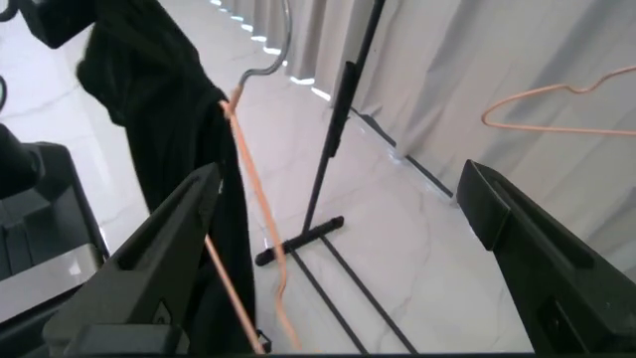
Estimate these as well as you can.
Pixel (422, 326) sits 1.1 m from the camera.
Pixel (466, 240) appears at a camera distance of 1.4 m.
Out of pixel (477, 85) and pixel (281, 305), closest to the camera is pixel (281, 305).
The depth of pixel (362, 180) is 1.6 m.
